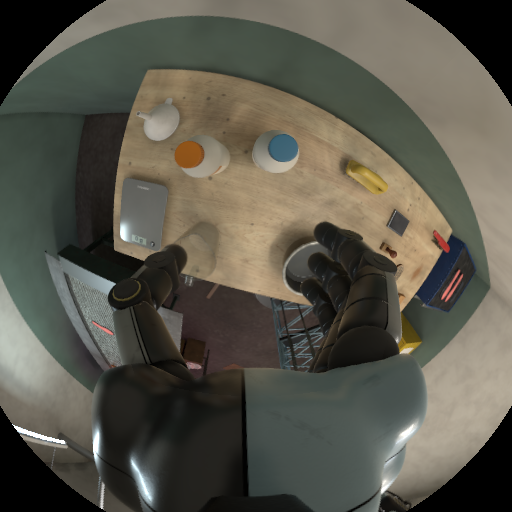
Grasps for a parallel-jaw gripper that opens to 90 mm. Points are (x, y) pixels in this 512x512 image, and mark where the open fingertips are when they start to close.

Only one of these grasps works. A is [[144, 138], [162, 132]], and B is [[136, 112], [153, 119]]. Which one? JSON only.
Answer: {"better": "B", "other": "slips"}

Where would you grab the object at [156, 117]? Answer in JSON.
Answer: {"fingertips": [[139, 132], [157, 101]]}

